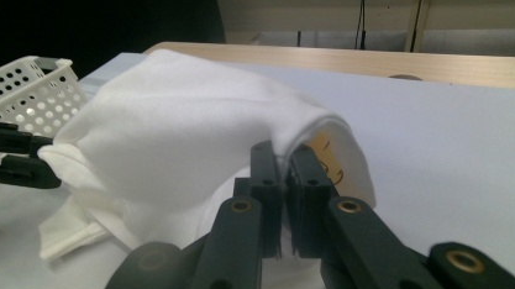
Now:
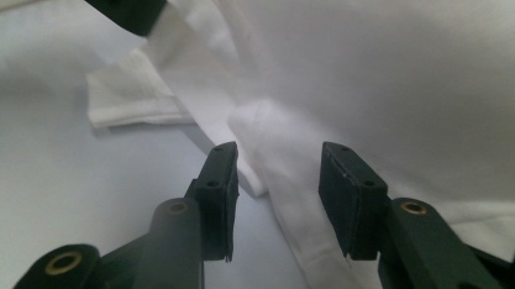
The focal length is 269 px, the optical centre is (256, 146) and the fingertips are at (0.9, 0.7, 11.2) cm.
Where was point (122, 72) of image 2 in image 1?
[63, 215]
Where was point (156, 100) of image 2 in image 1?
[86, 227]
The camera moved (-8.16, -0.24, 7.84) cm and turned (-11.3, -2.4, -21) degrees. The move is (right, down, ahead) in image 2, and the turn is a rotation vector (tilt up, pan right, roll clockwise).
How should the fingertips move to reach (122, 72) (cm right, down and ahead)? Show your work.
Match in image 1: (63, 215)
Lens distortion: small
Corrected for the turn = (63, 215) rotated by (11.3, 2.4, 21) degrees = (78, 92)
Shift in x = 78 - 122 = -44 px
Pixels from centre = 78 - 256 = -178 px
Depth = (focal length * move right - pixels from centre * move ahead) / shift = (269 * (-8.16) - (-178) * 7.84) / (-44) = (-2195.04 - (-1395.52)) / (-44) = -799.52 / (-44) = 18.2 cm
Right of the camera = (x - centre x) * depth / focal length = (122 - 256) * 18.2 / 269 = -9.1 cm
Down from the camera = (y - centre y) * depth / focal length = (72 - 146) * 18.2 / 269 = -5.0 cm
Offset = (right, down, depth) - fingertips = (-9.1, -5.0, 18.2) - (0.9, 0.7, 11.2) = (-10.0, -5.7, 7.0) cm
Between the fingers? no
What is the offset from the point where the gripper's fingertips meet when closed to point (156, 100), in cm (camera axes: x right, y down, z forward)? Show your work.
Match in image 1: (86, 227)
Lens distortion: small
Corrected for the turn = (86, 227) rotated by (11.3, 2.4, 21) degrees = (96, 111)
Shift in x = 96 - 156 = -60 px
Pixels from centre = 96 - 256 = -160 px
Depth = (focal length * move right - pixels from centre * move ahead) / shift = (269 * (-8.16) - (-160) * 7.84) / (-60) = (-2195.04 - (-1254.4)) / (-60) = -940.64 / (-60) = 15.7 cm
Right of the camera = (x - centre x) * depth / focal length = (156 - 256) * 15.7 / 269 = -5.8 cm
Down from the camera = (y - centre y) * depth / focal length = (100 - 146) * 15.7 / 269 = -2.7 cm
Offset = (right, down, depth) - fingertips = (-5.8, -2.7, 15.7) - (0.9, 0.7, 11.2) = (-6.7, -3.4, 4.5) cm
Between the fingers? no
